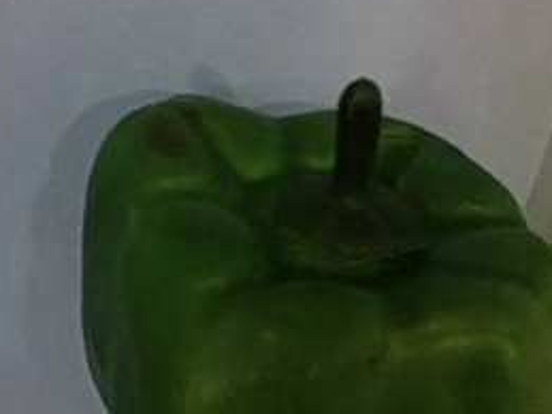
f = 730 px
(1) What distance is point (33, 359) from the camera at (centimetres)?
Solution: 13.3
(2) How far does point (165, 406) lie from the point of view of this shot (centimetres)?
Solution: 8.0
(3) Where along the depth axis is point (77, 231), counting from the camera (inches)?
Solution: 5.0
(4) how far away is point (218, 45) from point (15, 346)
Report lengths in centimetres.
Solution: 6.7
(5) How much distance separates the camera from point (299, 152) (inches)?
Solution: 4.2
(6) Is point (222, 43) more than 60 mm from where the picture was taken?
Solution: yes
